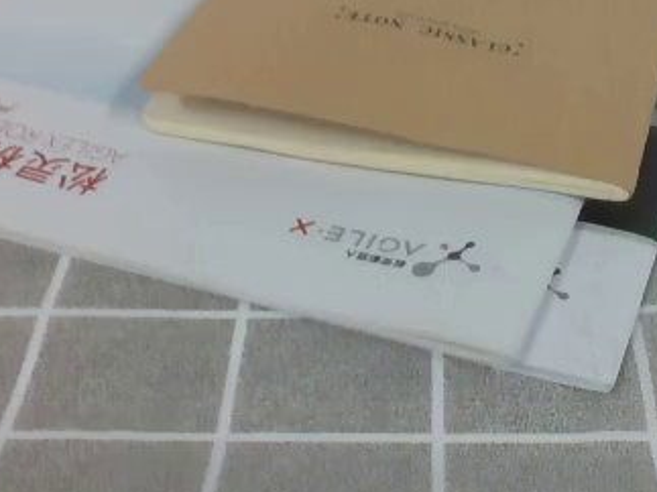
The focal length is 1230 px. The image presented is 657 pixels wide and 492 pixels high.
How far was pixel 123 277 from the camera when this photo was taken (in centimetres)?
32.3

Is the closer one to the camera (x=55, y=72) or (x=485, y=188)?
(x=485, y=188)

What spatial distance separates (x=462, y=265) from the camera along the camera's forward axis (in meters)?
0.31

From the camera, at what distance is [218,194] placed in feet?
1.11

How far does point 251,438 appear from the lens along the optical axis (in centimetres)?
28.1

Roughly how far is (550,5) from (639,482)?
0.17 meters

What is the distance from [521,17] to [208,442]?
17.5 centimetres

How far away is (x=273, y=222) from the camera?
32.9 cm

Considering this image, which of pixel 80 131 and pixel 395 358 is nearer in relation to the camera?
pixel 395 358

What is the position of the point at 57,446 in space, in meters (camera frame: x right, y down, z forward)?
(-0.060, 0.045, 0.282)

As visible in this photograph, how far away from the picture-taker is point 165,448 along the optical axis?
28.0 centimetres

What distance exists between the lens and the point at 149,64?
38.6cm

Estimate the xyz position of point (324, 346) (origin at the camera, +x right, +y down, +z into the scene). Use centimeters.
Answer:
(-0.1, 2.5, 30.0)

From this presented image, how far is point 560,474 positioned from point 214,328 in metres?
0.09

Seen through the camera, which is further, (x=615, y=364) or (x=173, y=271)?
(x=173, y=271)

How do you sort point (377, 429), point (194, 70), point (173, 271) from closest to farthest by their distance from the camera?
point (377, 429) → point (173, 271) → point (194, 70)

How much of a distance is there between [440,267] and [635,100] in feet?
0.27

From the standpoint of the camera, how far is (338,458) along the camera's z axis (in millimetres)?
275

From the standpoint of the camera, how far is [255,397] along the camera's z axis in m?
0.29

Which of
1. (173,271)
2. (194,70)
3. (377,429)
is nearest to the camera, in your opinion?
(377,429)

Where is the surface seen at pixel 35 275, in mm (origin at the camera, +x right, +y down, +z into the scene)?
(-75, 8, 325)

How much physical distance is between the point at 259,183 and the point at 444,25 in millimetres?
83

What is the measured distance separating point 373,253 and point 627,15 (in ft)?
0.41
